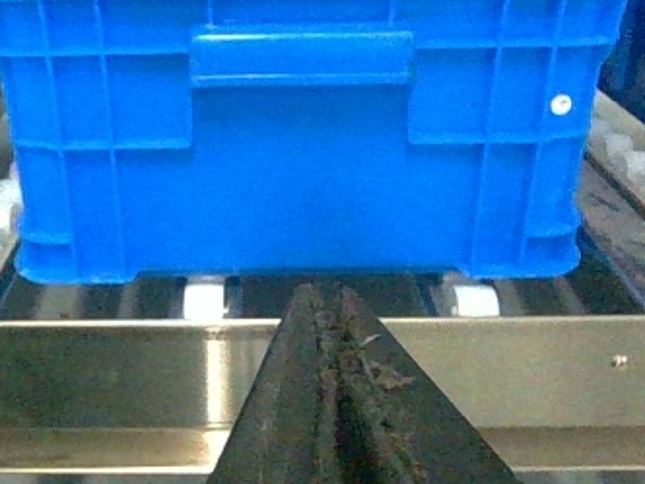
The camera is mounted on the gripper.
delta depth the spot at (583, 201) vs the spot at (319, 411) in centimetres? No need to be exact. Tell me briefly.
Something like 41 centimetres.
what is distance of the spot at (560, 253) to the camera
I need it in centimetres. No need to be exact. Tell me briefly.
Its depth is about 45 centimetres.
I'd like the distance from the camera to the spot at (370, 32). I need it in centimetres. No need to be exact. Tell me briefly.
Roughly 36 centimetres.
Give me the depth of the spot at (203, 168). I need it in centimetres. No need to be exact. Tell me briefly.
Estimated at 40 centimetres.
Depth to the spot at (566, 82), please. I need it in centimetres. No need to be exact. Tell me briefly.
Estimated at 40 centimetres.
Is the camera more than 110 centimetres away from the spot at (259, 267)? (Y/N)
N
